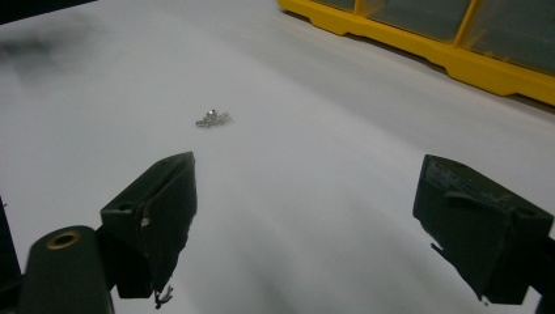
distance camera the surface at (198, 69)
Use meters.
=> 0.330
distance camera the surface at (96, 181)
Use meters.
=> 0.228
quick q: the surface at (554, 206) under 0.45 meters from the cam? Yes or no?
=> Yes
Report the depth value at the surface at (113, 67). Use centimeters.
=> 34.5
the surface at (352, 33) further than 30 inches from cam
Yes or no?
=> No
